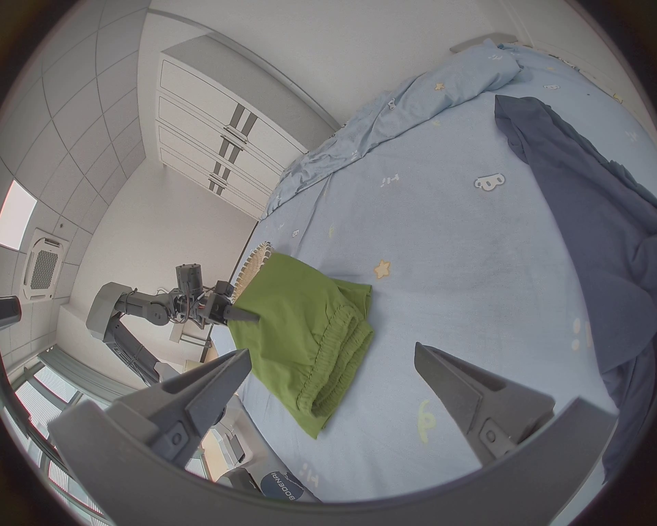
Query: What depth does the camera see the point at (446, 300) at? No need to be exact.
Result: about 202mm
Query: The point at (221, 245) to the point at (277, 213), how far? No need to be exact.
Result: about 2297mm
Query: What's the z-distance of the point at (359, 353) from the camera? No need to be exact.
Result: about 246mm
